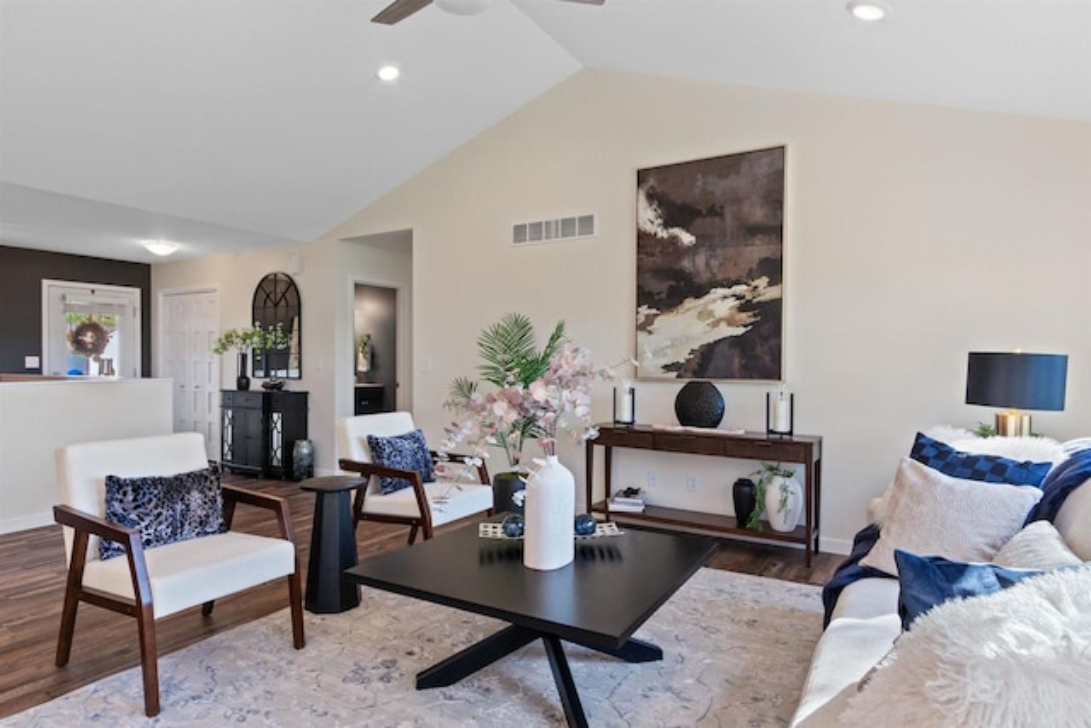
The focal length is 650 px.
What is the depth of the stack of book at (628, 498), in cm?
454.1
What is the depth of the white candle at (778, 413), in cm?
404.7
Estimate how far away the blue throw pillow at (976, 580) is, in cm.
119.3
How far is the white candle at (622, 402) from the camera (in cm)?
461.3
